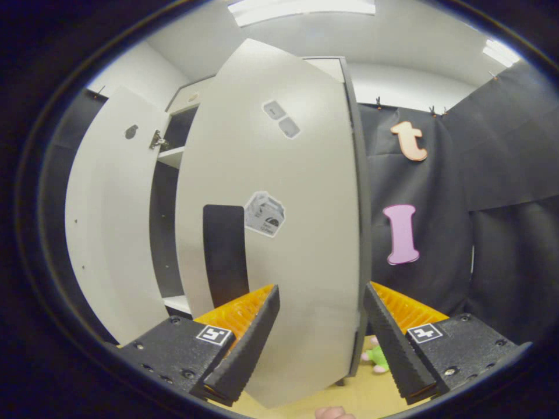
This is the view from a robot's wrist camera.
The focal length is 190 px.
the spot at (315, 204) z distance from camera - 0.277 metres.
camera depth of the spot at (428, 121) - 0.747 metres.
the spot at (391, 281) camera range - 0.675 metres.
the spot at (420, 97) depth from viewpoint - 0.802 metres.
